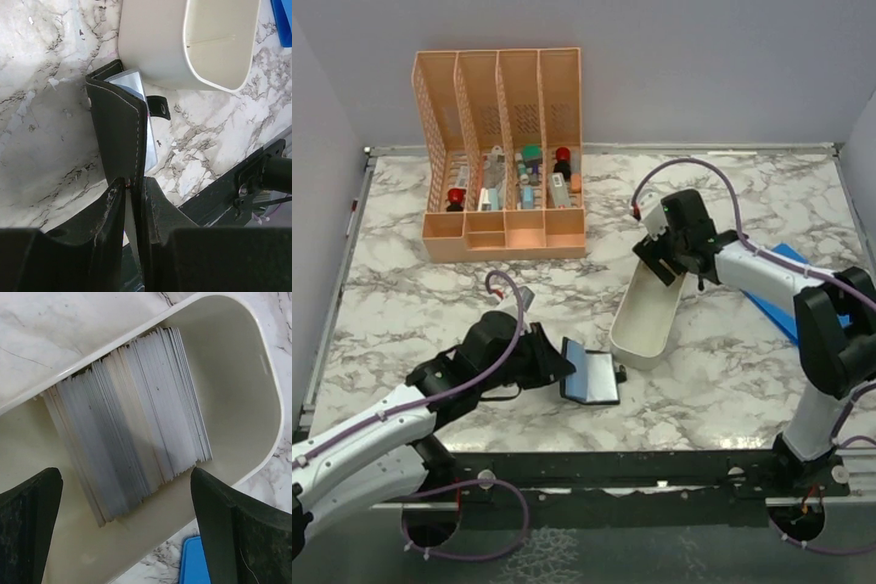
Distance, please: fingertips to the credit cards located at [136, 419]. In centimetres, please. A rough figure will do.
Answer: 3 centimeters.
